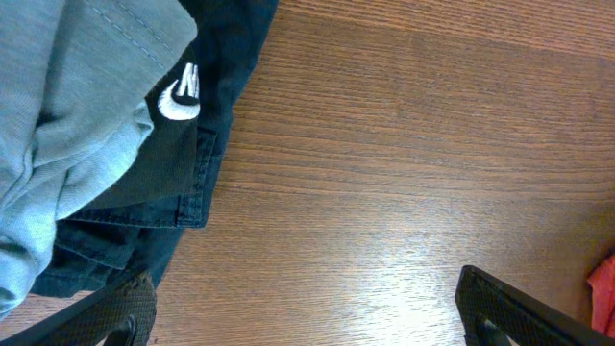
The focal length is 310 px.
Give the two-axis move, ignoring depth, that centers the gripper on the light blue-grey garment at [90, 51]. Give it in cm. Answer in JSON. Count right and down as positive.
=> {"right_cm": -6.1, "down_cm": -6.5}
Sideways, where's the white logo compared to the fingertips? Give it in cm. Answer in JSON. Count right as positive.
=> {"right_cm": -5.4}
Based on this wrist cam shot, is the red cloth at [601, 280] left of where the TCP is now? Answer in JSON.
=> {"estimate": false}
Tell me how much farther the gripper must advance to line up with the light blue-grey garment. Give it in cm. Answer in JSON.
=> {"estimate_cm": 2.4}
